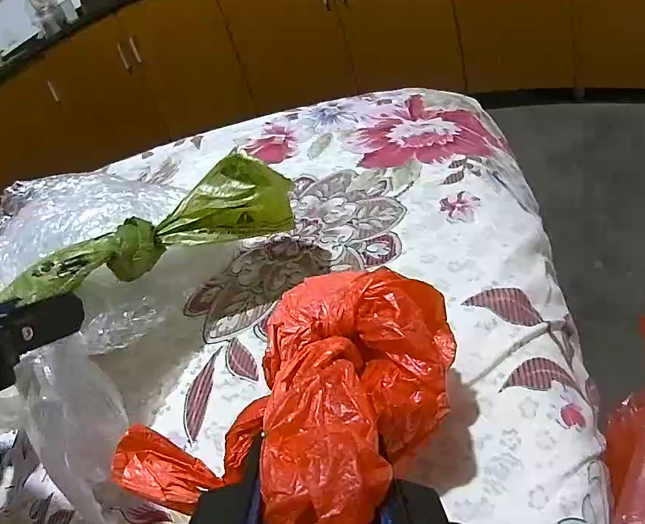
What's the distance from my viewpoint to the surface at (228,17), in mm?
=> Around 1404 millimeters.
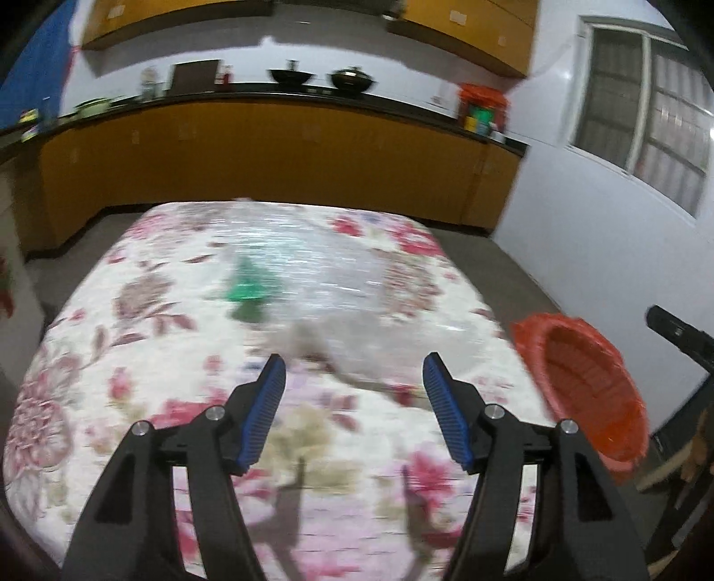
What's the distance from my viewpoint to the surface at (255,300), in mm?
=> Around 272 millimeters.
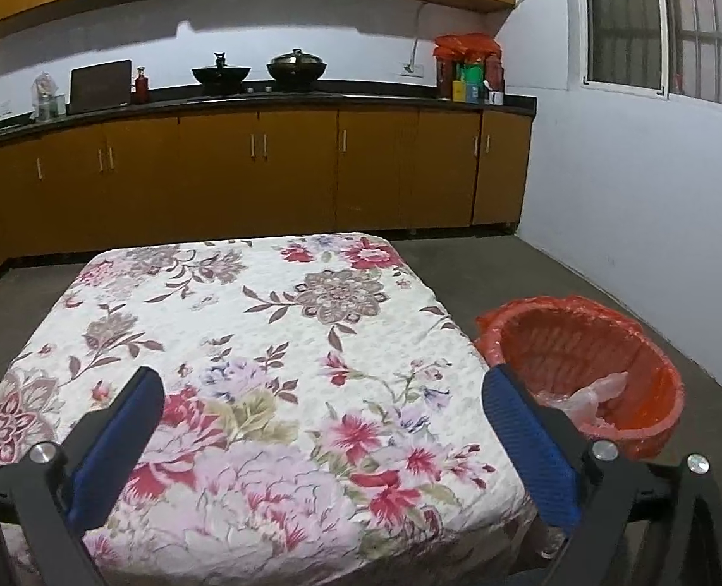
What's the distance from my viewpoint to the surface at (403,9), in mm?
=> Around 1967 millimeters.
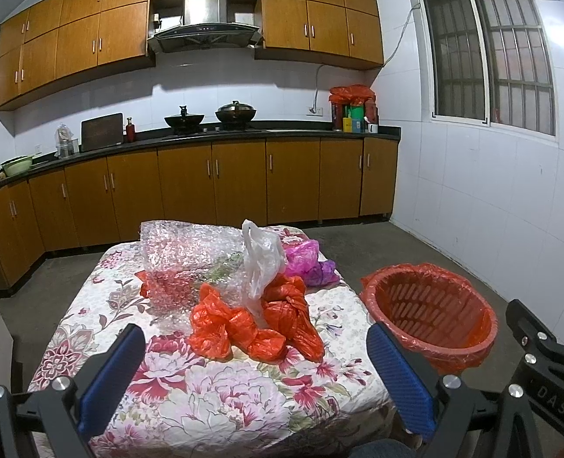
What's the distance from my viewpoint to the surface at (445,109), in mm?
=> Around 1719 millimeters.
